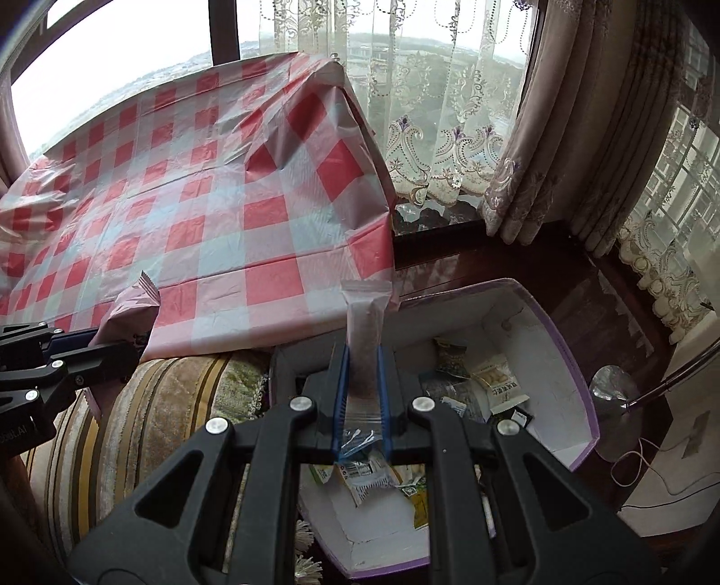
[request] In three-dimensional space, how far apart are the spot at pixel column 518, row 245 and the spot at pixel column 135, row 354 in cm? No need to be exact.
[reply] Somewhere around 143cm.
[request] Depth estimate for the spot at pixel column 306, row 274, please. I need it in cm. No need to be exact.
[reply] The depth is 27cm.
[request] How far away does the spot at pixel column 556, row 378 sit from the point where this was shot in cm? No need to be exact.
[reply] The depth is 27cm.
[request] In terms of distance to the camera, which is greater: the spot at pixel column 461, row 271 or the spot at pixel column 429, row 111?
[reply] Probably the spot at pixel column 461, row 271.
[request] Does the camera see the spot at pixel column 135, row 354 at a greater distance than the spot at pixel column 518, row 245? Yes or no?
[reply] No
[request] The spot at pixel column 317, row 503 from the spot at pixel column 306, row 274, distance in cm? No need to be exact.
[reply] Approximately 26cm.
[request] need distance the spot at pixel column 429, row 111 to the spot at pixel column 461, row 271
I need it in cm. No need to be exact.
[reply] That's roughly 65cm.
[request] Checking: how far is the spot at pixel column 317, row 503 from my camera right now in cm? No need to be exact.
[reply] The camera is 23cm from the spot at pixel column 317, row 503.
